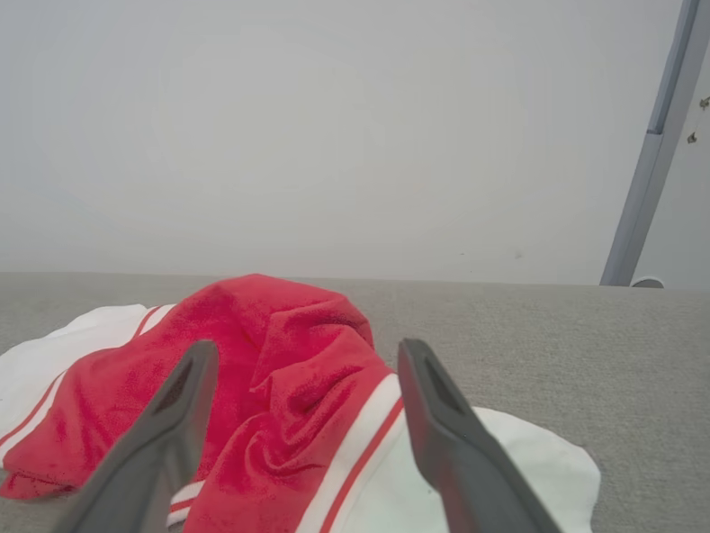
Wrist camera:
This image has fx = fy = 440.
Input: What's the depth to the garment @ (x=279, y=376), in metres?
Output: 0.200 m
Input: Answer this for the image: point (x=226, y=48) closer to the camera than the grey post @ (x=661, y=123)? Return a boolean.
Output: true
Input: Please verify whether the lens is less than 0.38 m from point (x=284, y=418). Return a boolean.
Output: true
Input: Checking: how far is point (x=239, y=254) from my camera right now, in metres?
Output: 0.570 m
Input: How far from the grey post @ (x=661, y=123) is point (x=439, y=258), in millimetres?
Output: 292 mm
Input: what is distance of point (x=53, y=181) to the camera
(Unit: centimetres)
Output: 53.0 cm
